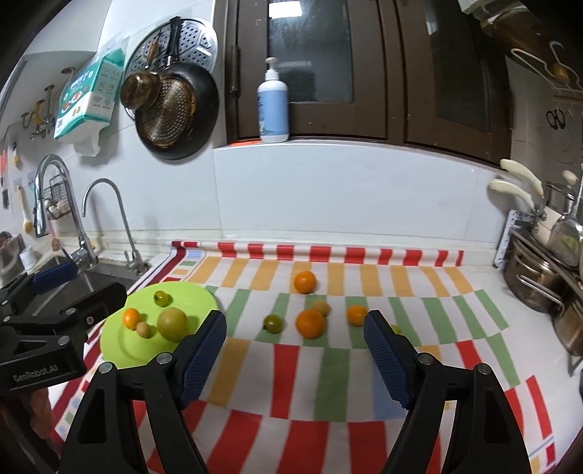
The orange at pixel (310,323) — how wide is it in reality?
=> I'd say 0.042 meters.
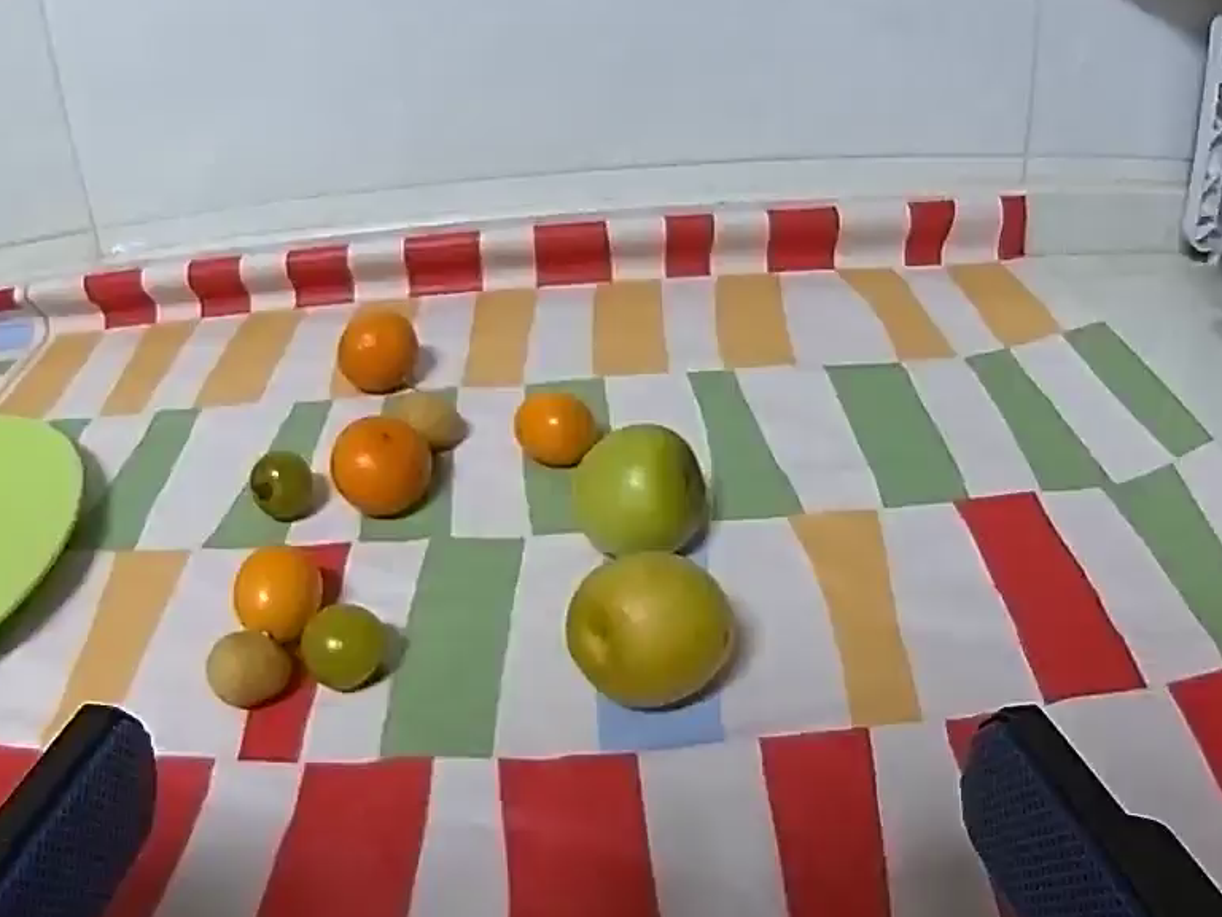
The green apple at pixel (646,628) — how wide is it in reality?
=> I'd say 0.047 meters.
